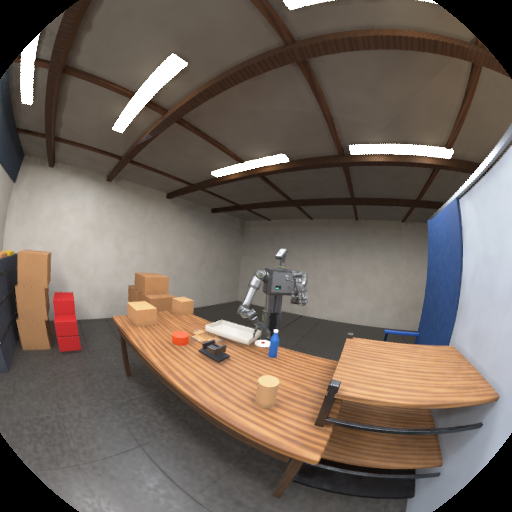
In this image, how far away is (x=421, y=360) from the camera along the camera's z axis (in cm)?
71.0

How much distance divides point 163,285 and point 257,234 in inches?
171.28

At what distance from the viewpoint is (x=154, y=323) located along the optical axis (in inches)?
65.73

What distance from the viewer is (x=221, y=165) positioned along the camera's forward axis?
2712mm

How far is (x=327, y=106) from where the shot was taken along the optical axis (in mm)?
1205

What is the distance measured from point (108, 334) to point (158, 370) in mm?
2465

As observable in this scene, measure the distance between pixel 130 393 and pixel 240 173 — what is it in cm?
338.8

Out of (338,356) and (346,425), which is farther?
(338,356)

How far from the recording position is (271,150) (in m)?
2.183

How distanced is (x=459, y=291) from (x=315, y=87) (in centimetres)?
199.5

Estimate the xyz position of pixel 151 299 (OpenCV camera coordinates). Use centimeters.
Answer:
(-149.4, 62.2, 234.8)

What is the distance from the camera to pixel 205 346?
1288mm

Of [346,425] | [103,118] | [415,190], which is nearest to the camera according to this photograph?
[346,425]

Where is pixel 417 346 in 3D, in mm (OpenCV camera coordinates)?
(1199, 672, 908)

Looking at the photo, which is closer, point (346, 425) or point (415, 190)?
point (346, 425)

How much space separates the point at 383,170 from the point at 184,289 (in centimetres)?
516.0

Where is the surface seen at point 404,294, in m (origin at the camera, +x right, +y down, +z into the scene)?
(4.032, 1.045, 3.903)

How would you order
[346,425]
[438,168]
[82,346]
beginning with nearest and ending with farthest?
[346,425] < [438,168] < [82,346]

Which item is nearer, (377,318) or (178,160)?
(178,160)

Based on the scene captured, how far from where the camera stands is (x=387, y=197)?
289.9 cm

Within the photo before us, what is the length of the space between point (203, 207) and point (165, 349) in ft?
15.057

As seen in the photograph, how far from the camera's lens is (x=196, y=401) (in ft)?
2.464

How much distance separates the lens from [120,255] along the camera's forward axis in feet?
10.767
